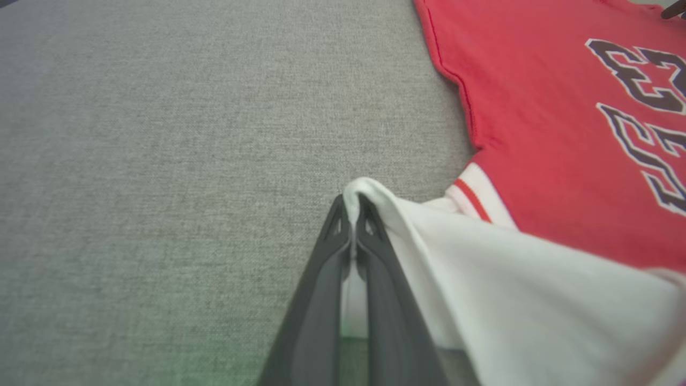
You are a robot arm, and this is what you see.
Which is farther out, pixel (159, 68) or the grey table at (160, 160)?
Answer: pixel (159, 68)
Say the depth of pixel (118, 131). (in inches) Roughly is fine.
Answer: 5 inches
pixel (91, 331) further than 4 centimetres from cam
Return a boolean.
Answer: true
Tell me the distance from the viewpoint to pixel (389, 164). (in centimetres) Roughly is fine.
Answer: 12 centimetres
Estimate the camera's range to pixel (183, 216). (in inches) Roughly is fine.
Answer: 4 inches
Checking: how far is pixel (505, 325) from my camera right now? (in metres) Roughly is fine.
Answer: 0.08 metres
